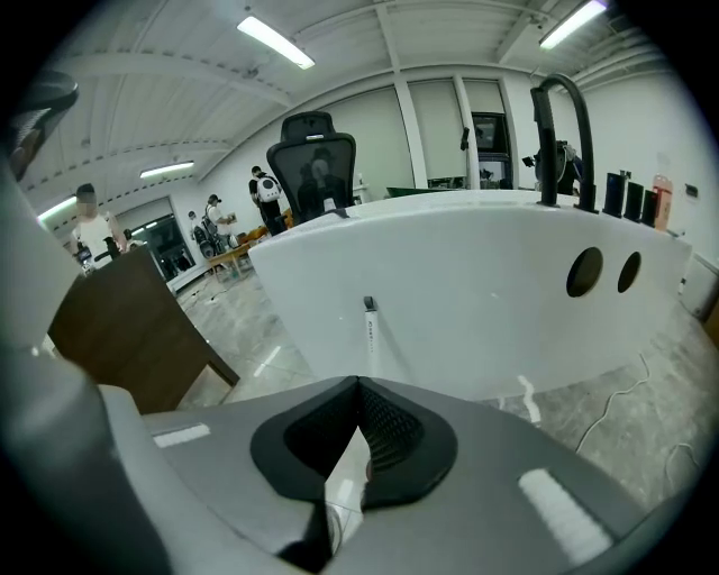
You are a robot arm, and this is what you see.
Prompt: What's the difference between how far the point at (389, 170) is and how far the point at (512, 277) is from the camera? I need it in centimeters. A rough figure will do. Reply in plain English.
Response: I'd say 238cm.

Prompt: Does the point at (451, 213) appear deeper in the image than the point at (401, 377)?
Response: Nope.

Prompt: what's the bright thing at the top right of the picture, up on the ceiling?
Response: it's a long ceiling light.

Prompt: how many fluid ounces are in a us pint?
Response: 16 fluid ounces

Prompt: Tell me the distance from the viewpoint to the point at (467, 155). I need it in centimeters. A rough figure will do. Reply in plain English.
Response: I'd say 211cm.

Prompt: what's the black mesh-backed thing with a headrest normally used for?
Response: sitting on

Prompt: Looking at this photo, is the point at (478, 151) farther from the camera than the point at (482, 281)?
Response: Yep.

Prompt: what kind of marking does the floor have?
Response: mottled grey, like marble or polished concrete

